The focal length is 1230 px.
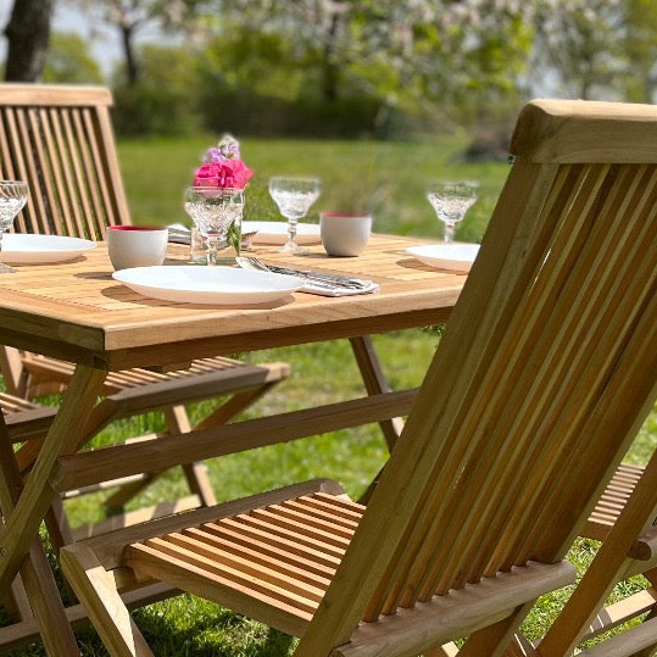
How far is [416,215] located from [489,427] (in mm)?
7128

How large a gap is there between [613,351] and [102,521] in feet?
6.33

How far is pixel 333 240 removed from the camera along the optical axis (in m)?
2.82

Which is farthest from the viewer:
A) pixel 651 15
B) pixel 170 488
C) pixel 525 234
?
pixel 651 15

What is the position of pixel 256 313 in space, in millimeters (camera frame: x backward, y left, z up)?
(-2000, 117, 24)

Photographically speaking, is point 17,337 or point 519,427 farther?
point 17,337

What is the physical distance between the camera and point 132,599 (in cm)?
276

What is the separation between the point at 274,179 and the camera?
9.07ft

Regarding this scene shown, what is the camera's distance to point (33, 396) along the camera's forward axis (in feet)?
11.3

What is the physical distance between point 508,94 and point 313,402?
17.6 m

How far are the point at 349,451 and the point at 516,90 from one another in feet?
38.4

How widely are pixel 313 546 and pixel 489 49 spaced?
754 centimetres

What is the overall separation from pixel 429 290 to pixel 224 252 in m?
0.48

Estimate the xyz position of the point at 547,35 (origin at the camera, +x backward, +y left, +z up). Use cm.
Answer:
(-855, -152, 202)

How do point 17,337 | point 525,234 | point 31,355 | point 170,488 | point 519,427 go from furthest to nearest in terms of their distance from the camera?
point 170,488, point 31,355, point 17,337, point 519,427, point 525,234

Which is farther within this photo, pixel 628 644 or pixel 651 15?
pixel 651 15

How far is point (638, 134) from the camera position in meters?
1.49

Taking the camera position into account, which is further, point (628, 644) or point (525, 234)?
point (628, 644)

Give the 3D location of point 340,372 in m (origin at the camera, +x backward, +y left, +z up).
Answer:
(-5.70, -0.06, -0.20)

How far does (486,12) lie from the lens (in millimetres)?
7401

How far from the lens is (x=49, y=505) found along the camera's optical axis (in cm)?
218

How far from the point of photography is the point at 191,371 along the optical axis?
3345 millimetres

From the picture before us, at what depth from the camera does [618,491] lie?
2.52m
